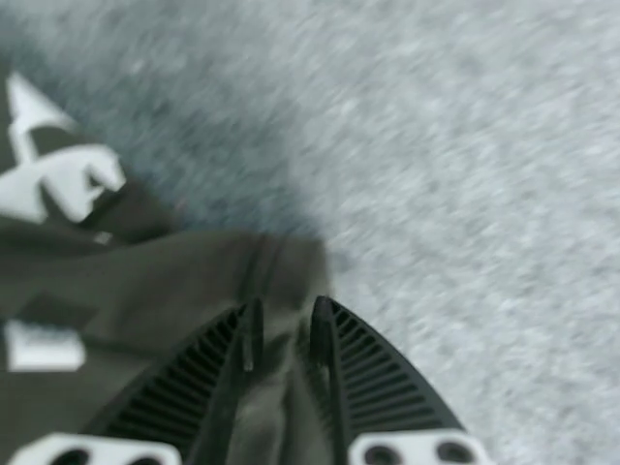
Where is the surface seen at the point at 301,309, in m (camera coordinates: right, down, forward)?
(-0.001, 0.026, 0.138)

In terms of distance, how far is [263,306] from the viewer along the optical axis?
0.138 m

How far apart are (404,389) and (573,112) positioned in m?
0.120

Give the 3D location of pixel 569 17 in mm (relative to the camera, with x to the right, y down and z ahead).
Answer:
(92, -73, 153)

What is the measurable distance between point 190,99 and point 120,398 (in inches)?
3.92

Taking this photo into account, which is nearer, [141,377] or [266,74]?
[141,377]

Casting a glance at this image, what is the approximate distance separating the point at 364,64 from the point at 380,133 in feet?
0.079

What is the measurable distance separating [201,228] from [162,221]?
0.015 m

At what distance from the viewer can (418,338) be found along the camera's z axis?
14.9 centimetres

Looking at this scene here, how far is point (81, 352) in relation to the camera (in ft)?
0.413

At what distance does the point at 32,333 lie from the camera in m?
0.122

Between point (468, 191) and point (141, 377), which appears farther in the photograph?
point (468, 191)

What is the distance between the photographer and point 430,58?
15.1 centimetres

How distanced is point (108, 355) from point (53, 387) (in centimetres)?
1.7

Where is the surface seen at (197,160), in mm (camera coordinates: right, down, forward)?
(-36, -23, 149)

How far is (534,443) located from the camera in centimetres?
15.0

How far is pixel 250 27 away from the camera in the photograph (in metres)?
0.150

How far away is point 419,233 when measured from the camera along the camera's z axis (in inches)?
5.93

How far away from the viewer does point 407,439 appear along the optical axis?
7.6 centimetres

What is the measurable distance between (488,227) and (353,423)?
0.095 meters
